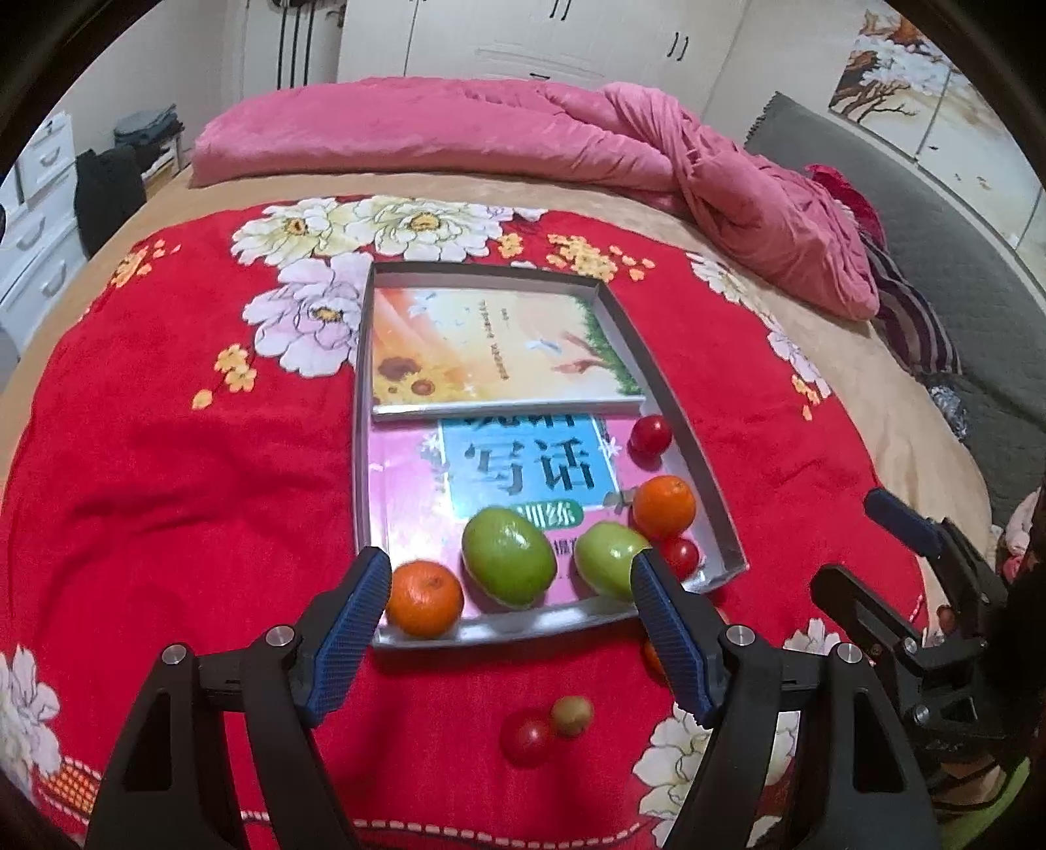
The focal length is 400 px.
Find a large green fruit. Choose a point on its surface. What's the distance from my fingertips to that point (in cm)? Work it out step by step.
Where the fingertips would meet: at (514, 552), depth ≈ 13.1 cm
Large green fruit: at (510, 556), depth ≈ 18.7 cm
Ahead = object depth - fingertip depth = 18.7 - 13.1 = 5.6 cm
Right of the fingertips ≈ -0.2 cm
Down from the fingertips ≈ 1.7 cm
Distance = √(ahead² + right² + down²) = √(5.6² + (-0.2)² + 1.7²) = 5.9 cm
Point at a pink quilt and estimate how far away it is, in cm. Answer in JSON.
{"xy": [629, 140], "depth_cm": 60.6}
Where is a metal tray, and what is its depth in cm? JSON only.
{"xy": [491, 624], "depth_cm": 19.7}
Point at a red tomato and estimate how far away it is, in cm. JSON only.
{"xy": [528, 733], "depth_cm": 15.8}
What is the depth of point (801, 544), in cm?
27.1
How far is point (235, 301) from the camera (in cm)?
27.2
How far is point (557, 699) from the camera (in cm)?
18.4
